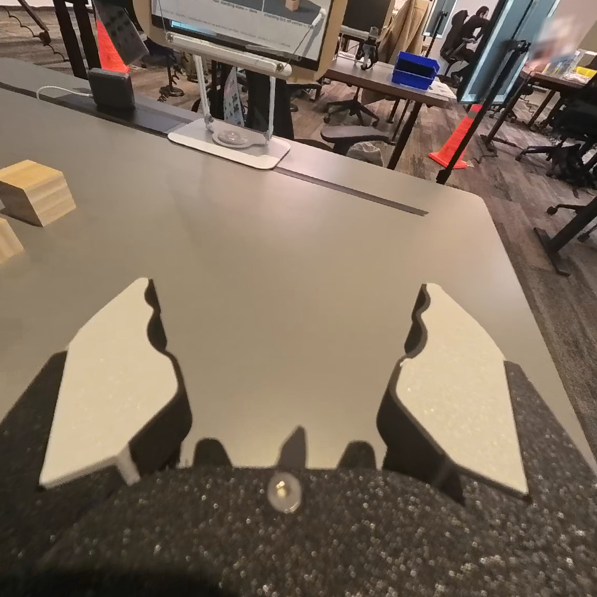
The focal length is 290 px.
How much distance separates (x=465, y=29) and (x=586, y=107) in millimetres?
2353

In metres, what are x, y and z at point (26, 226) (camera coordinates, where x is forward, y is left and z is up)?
(0.332, 0.330, 0.086)

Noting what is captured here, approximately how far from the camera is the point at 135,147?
51.4 centimetres

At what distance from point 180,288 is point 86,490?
0.288 metres

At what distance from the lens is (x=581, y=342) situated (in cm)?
154.9

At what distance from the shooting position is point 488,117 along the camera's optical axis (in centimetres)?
476.7

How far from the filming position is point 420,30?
98.13 inches

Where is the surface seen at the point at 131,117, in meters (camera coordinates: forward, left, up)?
(0.590, 0.356, 0.385)

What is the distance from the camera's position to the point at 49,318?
0.864ft

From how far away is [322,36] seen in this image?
0.435m

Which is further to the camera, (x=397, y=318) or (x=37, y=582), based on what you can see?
(x=397, y=318)

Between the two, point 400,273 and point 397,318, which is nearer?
point 397,318

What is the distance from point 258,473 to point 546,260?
2.664m

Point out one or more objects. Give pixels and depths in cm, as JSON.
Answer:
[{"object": "larger cube", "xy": [31, 191], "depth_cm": 31.0}, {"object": "table", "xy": [277, 248], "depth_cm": 40.0}, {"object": "screen", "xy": [240, 0], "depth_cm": 42.4}, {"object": "dark box", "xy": [111, 91], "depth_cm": 58.2}]

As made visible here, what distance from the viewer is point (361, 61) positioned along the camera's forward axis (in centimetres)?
163.5

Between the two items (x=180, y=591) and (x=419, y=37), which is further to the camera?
(x=419, y=37)

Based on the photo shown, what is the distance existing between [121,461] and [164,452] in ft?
0.045

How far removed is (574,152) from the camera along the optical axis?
3.311 metres
